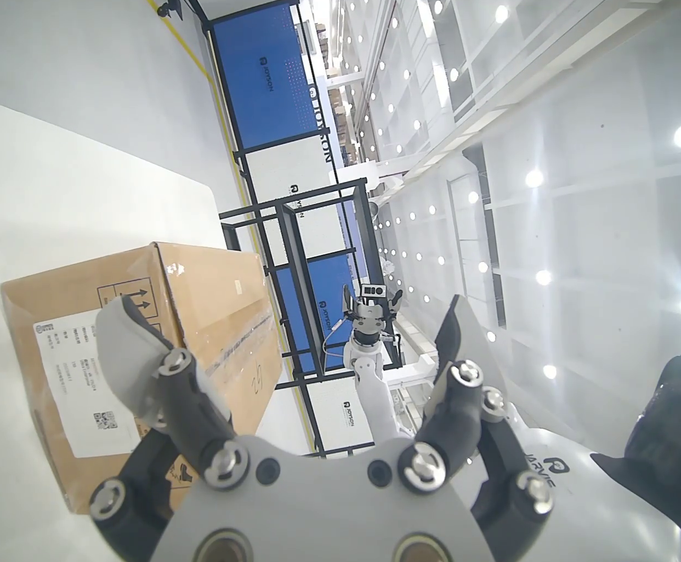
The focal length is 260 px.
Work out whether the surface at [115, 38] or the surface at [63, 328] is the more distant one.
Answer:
The surface at [115, 38].
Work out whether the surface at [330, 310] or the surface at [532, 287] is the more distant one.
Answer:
The surface at [532, 287].
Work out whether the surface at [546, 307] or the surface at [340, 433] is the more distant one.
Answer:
The surface at [546, 307].
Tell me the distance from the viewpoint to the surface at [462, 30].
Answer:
3.8 m.
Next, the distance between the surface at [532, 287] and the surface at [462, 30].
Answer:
4.1 m.
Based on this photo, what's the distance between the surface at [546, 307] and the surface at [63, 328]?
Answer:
5.2 m.
